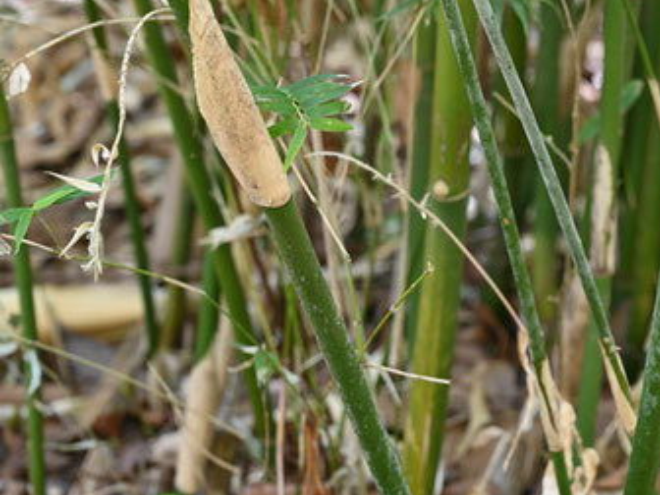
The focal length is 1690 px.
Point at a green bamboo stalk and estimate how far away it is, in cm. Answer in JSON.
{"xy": [607, 169], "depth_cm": 154.0}
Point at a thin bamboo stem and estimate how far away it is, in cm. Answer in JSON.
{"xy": [183, 118], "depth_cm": 165.2}
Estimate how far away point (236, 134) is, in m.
1.13
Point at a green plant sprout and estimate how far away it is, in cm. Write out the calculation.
Position in the image: (305, 109)
Endpoints: (270, 126), (356, 85)
Size in pixels = √((356 − 270)² + (126 − 85)²) = 95 px
Actual size ≈ 6.9 cm
Depth = focal length × actual size / size in pixels = 1690 × 6.9 / 95 = 122.7 cm
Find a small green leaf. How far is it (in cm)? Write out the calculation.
Position in the image: (65, 195)
Endpoints: (32, 207), (101, 179)
Size in pixels = √((101 − 32)² + (207 − 179)²) = 74 px
Actual size ≈ 5.2 cm
Depth = focal length × actual size / size in pixels = 1690 × 5.2 / 74 = 118.8 cm
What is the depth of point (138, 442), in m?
2.09
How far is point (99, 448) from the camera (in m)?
2.00
